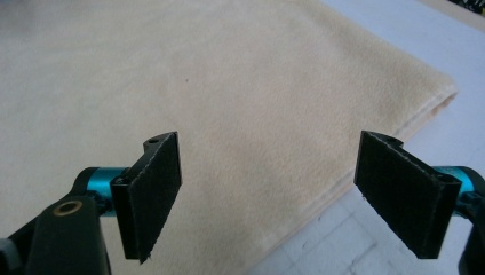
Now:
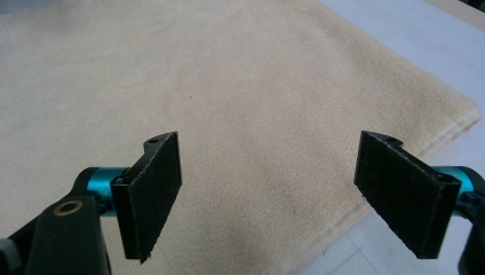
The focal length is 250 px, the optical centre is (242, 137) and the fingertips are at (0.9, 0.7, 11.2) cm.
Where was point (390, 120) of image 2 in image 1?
[376, 97]
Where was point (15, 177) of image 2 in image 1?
[13, 157]
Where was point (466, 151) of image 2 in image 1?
[446, 126]
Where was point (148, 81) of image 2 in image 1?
[144, 66]
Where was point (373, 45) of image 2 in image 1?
[358, 31]
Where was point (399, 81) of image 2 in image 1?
[384, 63]
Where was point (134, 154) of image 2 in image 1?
[133, 133]
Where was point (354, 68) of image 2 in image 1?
[341, 52]
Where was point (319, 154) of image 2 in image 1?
[312, 128]
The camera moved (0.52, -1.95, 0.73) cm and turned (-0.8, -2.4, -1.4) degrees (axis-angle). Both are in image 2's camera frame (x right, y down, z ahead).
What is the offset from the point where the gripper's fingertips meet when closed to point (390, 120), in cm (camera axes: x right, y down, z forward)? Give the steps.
Same point in image 1: (376, 97)
Lens distortion: small
With the camera's turn undone = (376, 97) rotated by (0.8, 2.4, 1.4) degrees = (391, 96)
Shift in y = 96 − 120 = -24 px
Pixels from centre = 96 − 137 = -41 px
Depth = (focal length × move down − pixels from centre × move ahead) ÷ shift = (250 × (-1.95) − (-41) × 0.73) ÷ (-24) = (-487.5 − (-29.93)) ÷ (-24) = -457.57 ÷ (-24) = 19.1 cm
Right of the camera = (x − centre x) × depth ÷ focal length = (390 − 242) × 19.1 ÷ 250 = 11.3 cm
Down from the camera = (y − centre y) × depth ÷ focal length = (120 − 137) × 19.1 ÷ 250 = -1.3 cm
From the fingertips = (right, down, depth) − fingertips = (11.3, -1.3, 19.1) − (0.9, 0.7, 11.2) = (10.4, -2.0, 7.9) cm
If I closed now, would that point be between the fingertips? no
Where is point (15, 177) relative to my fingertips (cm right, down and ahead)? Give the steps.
Same point in image 1: (13, 157)
Lens distortion: small
With the camera's turn undone = (13, 157) rotated by (0.8, 2.4, 1.4) degrees = (31, 148)
Shift in y = 148 − 177 = -29 px
Pixels from centre = 148 − 137 = 11 px
Depth = (focal length × move down − pixels from centre × move ahead) ÷ shift = (250 × (-1.95) − 11 × 0.73) ÷ (-29) = (-487.5 − 8.03) ÷ (-29) = -495.53 ÷ (-29) = 17.1 cm
Right of the camera ≈ -15.7 cm
Down from the camera ≈ 2.8 cm
From the fingertips = (right, down, depth) − fingertips = (-15.7, 2.8, 17.1) − (0.9, 0.7, 11.2) = (-16.6, 2.1, 5.9) cm
If I closed now, would that point be between the fingertips? no
